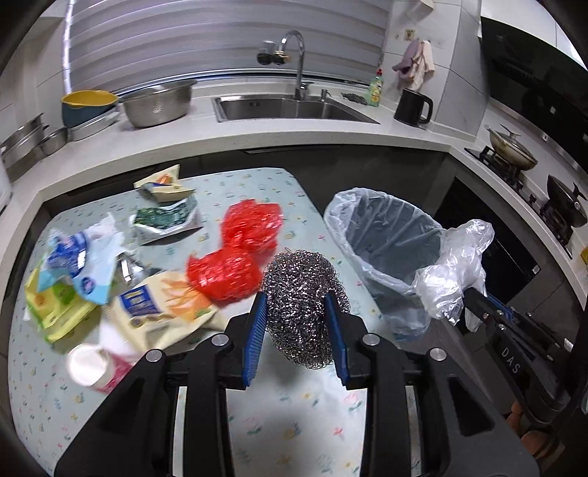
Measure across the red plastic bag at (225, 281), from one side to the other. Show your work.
Real size ≈ 5.9 cm
Edges: (217, 250), (231, 299)
Size in the image = sqrt((231 - 217)^2 + (299 - 250)^2) = 51 px
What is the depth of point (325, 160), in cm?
64.1
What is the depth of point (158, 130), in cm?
49.5
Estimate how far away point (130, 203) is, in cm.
37.8
